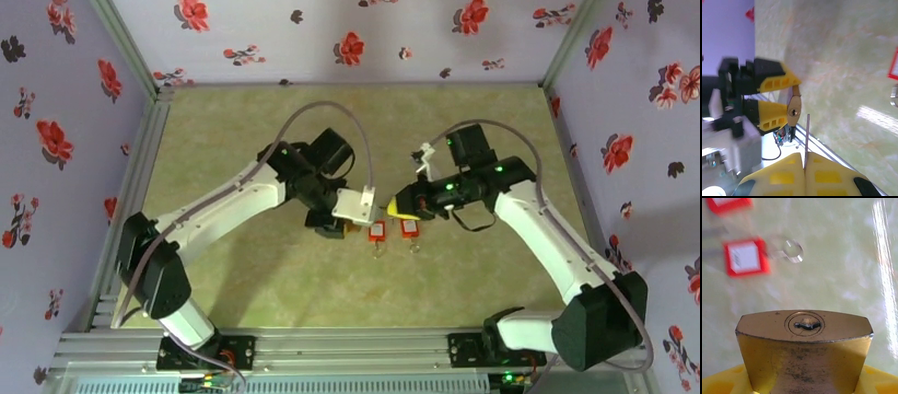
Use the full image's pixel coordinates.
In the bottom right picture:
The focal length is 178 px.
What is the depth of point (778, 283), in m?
0.219
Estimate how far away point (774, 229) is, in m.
0.213
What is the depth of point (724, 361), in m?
0.233
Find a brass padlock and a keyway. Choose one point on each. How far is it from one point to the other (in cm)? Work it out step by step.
Brass padlock: at (803, 354), depth ≈ 5.9 cm
Keyway: at (804, 324), depth ≈ 6.3 cm
Offset in the image plane ≈ 0.9 cm
Depth offset = 6.3 − 5.9 = 0.4 cm
Straight-line distance = √(offset in the image plane² + depth offset²) = √(0.9² + 0.4²) = 1.0 cm
